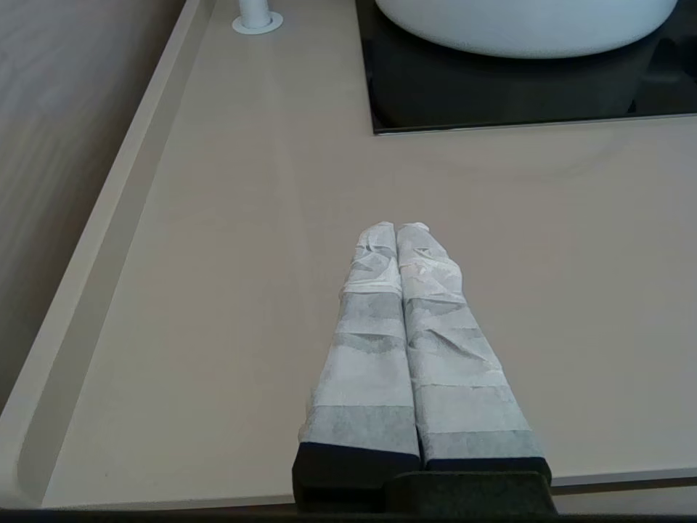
Estimate the distance between the camera and the spot at (554,128). In centimeters, please. Answer: 38.4
How far is the spot at (168,468) from where the picture was taken (centimeters)? Answer: 23.2
How much distance separates the camera from the spot at (502,160) (centimeters)? Answer: 36.1
the depth at the spot at (608,67) (centimeters)? Answer: 43.2
Is the spot at (575,72) more in the foreground than the spot at (26,181)? Answer: No.
How far would I have to move to get from the spot at (502,160) to the spot at (575,72) in a straight line (centimeters)? Answer: 15.0
Tell me if the spot at (635,196) is nearer to the camera than 73 centimetres. Answer: Yes.
